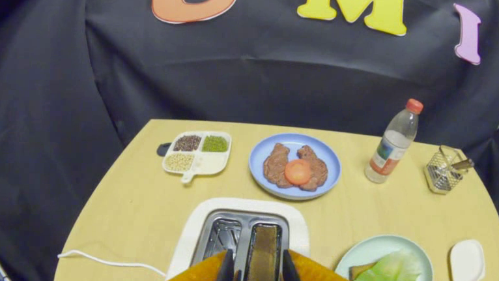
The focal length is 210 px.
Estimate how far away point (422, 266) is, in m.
0.253
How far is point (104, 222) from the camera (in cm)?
32.5
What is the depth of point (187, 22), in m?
0.459
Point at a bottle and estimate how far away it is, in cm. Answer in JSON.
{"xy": [402, 130], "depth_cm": 34.9}
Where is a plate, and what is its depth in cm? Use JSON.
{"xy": [294, 140], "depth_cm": 53.3}
